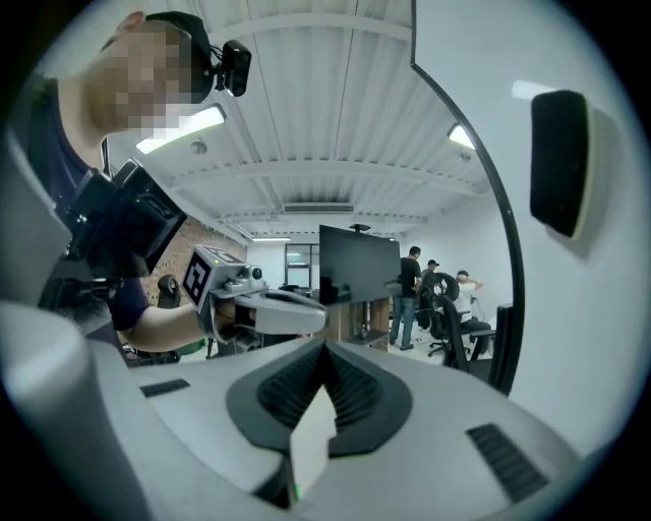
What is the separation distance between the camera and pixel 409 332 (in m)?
2.29

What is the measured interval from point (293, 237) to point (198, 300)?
424.4 centimetres

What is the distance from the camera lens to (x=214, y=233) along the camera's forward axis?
3333 mm

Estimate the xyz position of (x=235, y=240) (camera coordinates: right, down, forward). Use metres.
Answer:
(-2.637, -0.525, 4.205)

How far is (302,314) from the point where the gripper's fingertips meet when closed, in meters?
0.04

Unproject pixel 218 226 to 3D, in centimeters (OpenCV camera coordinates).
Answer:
(-266.4, -80.3, 339.1)

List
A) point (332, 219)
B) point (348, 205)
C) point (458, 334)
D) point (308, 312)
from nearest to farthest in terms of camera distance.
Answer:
point (308, 312), point (458, 334), point (348, 205), point (332, 219)

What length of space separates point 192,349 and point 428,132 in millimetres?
4555

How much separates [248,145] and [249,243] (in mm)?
3212

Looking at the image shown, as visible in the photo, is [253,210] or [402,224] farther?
[402,224]

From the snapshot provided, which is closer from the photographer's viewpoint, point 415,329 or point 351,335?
point 351,335

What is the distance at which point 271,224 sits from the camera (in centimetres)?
393.7

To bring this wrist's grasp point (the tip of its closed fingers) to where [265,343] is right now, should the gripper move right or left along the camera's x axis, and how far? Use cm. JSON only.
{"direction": "left", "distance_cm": 7.5}

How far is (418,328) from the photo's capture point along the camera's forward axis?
3.15 metres

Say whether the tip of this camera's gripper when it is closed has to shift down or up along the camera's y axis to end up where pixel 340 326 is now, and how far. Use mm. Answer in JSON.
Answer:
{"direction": "down", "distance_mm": 811}

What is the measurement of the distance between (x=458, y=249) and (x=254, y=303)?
4.01 metres

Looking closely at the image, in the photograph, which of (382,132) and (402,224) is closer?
(382,132)

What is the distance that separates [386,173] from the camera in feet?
6.81

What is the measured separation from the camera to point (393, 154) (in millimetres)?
1832

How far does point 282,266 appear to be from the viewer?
4328 millimetres

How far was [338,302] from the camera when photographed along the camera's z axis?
133.8 cm

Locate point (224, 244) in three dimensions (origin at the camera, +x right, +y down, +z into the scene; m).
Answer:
(-2.722, -0.370, 3.769)

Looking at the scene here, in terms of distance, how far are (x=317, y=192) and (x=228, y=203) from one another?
201.4cm

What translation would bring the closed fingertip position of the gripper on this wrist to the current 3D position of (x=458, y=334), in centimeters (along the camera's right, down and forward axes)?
(66.9, 32.2, 46.0)

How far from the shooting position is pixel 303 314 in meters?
0.15

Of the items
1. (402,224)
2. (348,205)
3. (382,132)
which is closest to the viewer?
(382,132)

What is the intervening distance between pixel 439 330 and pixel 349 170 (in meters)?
2.65
